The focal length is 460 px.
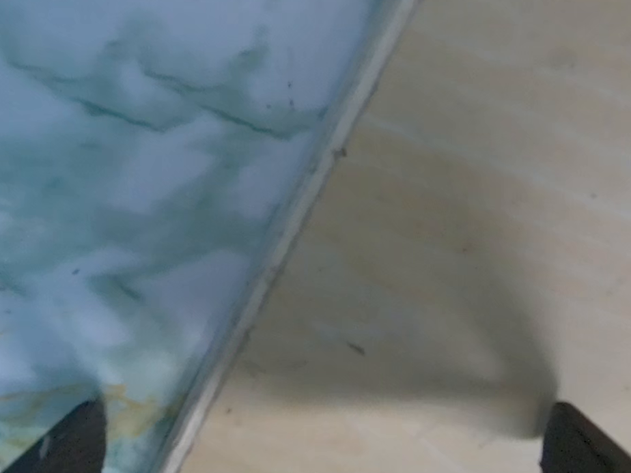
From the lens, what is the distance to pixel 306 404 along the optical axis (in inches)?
4.24

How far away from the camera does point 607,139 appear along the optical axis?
0.08 meters

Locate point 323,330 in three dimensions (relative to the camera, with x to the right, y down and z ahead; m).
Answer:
(0.002, 0.018, 0.099)

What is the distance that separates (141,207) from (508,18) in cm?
7.1

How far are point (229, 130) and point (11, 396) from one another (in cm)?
7.2

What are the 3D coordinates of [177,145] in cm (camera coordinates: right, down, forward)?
(-2.4, -1.5, 7.9)

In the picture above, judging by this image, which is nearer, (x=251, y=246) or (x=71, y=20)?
(x=71, y=20)

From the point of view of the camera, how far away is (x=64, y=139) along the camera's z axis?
78 millimetres

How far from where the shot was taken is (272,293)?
9.4 cm

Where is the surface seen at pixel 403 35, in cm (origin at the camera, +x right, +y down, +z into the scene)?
(1.5, -3.1, 7.2)

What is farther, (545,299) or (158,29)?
(545,299)

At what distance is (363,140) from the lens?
0.263 feet

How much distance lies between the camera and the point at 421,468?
0.12 metres

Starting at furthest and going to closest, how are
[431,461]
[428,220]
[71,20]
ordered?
[431,461]
[428,220]
[71,20]

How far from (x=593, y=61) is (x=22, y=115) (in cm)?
9.7

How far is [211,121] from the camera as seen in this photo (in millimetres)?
78

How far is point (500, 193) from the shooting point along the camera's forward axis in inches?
3.41

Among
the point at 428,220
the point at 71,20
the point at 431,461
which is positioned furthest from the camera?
the point at 431,461

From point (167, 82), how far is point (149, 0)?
1.2 centimetres

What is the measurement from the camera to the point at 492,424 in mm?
114

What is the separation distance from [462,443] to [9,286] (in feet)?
0.34

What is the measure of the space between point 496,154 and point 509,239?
0.02 metres

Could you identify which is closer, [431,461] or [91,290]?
[91,290]
